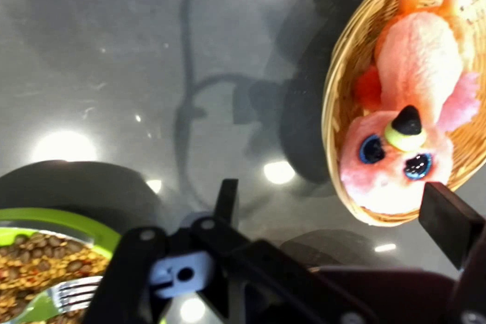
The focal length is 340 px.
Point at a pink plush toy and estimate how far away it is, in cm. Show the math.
Position in the image: (415, 86)
Edge pixels: (360, 76), (467, 122)
Size in pixels = √((467 − 360)² + (122 − 76)²) = 116 px
Real size ≈ 9.1 cm
Distance = focal length × real size ÷ size in pixels = 340 × 9.1 ÷ 116 = 26.7 cm
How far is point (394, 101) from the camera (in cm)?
25.7
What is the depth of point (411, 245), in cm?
38.6
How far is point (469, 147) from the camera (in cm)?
31.7
